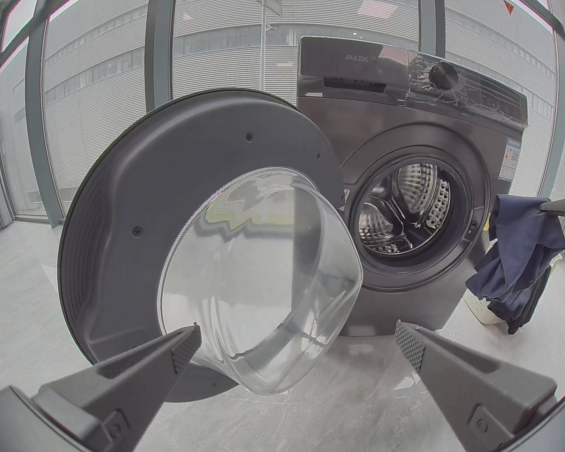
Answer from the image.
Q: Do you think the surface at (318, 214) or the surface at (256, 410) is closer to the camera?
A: surface at (318, 214)
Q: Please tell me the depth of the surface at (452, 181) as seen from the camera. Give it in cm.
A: 40.2
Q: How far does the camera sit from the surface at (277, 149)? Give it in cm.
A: 22.0
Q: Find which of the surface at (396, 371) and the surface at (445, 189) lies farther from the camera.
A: surface at (396, 371)
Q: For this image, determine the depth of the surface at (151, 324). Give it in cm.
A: 17.0
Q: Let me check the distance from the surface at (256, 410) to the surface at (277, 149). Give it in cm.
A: 63.1
